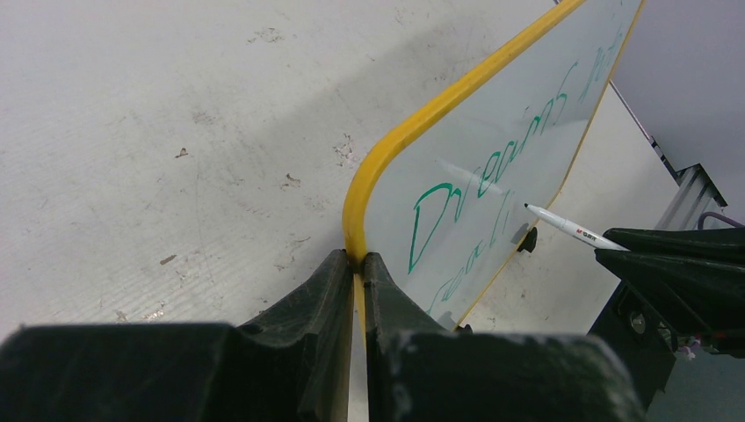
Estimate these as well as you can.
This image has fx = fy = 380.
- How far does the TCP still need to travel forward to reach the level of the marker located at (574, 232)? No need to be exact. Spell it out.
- Four inches
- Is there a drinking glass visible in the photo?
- No, there is not.
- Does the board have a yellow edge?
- Yes, it does.
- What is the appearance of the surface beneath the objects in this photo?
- It is a pale, off-white surface with scattered dark scuffs and marks.
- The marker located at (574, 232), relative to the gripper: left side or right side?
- Right
